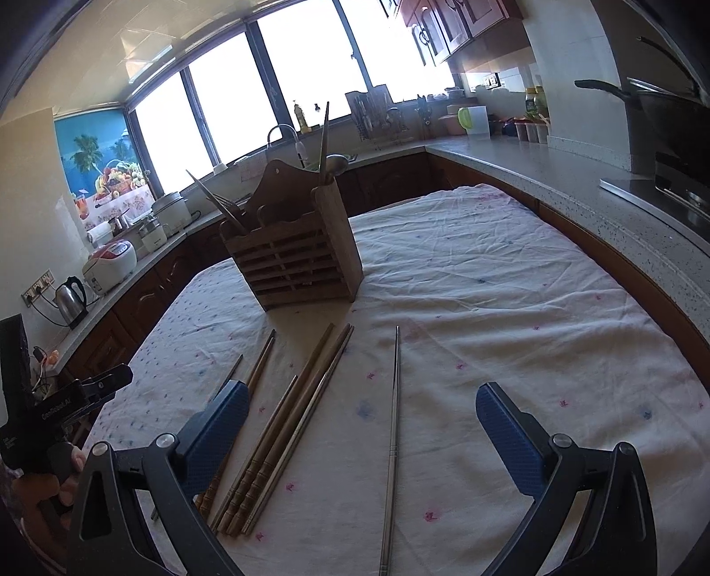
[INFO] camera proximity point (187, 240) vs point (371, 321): Point (371, 321)
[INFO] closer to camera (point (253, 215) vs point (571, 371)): Point (571, 371)
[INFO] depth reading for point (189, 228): 1.49 metres
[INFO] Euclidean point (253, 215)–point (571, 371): 0.40 metres
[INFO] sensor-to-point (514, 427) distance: 0.07 metres
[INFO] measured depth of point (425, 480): 0.14 metres
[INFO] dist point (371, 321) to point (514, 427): 0.22 metres
